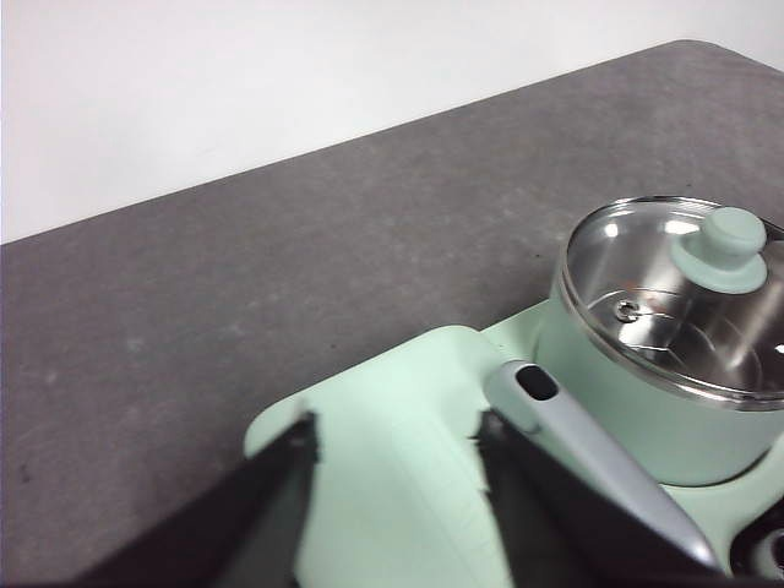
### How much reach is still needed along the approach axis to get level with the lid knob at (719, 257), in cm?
17 cm

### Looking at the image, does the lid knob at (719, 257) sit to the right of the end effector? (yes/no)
Yes

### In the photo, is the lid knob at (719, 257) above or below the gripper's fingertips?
Above

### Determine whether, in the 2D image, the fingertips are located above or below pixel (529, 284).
Below

